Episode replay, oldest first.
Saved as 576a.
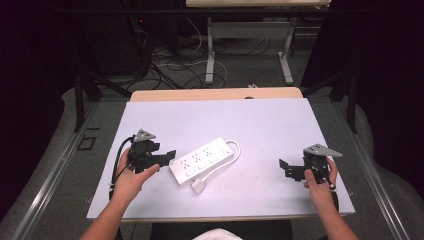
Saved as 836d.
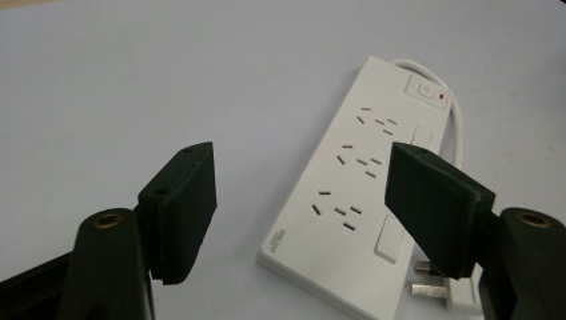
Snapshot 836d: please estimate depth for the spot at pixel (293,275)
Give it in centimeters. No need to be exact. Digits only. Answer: 17
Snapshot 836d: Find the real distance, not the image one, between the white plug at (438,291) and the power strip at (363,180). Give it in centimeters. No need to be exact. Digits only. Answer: 9
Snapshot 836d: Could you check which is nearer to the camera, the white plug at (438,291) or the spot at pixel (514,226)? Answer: spot at pixel (514,226)
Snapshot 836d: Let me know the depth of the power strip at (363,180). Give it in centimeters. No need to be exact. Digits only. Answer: 20
